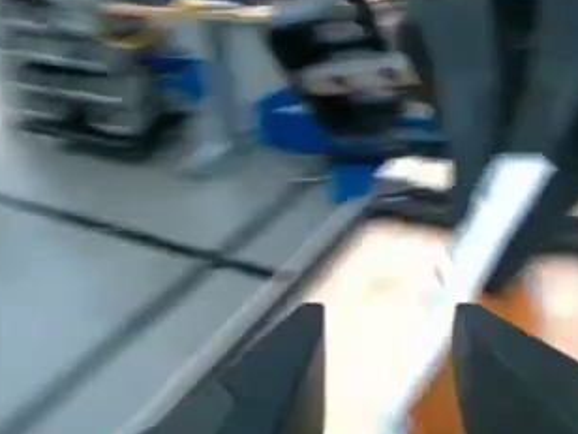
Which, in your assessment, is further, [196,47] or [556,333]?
[196,47]

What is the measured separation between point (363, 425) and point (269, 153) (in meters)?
2.678

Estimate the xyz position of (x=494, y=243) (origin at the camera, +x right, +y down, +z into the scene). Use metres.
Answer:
(0.044, 0.006, 0.127)

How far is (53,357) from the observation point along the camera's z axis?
1959 millimetres

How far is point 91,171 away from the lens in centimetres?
317.9

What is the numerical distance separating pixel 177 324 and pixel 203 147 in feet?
4.705

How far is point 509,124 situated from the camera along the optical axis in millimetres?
151

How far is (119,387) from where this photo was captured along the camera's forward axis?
180.8 centimetres

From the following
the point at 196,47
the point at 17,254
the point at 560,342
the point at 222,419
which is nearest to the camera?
the point at 222,419

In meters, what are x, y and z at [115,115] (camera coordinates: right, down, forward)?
(-0.854, -0.502, 3.106)

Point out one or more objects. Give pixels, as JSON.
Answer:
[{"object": "sachet", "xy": [440, 427]}]

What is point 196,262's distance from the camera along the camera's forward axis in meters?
2.338

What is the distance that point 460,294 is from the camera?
126 mm

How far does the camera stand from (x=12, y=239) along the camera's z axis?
8.733 feet

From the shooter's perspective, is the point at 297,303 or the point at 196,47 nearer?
the point at 297,303

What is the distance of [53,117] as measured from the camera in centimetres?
332.8

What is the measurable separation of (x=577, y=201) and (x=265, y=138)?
9.981ft

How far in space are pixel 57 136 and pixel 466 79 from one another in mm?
3489
